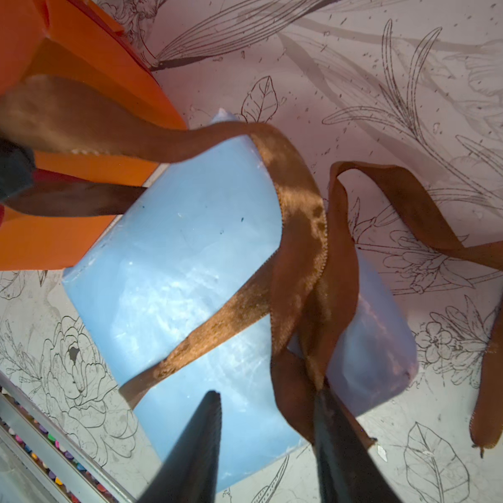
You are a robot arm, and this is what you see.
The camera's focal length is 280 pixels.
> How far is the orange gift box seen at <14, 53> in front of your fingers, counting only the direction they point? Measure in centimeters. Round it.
11
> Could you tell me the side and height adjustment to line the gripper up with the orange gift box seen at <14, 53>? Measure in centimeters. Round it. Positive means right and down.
[-13, -11]
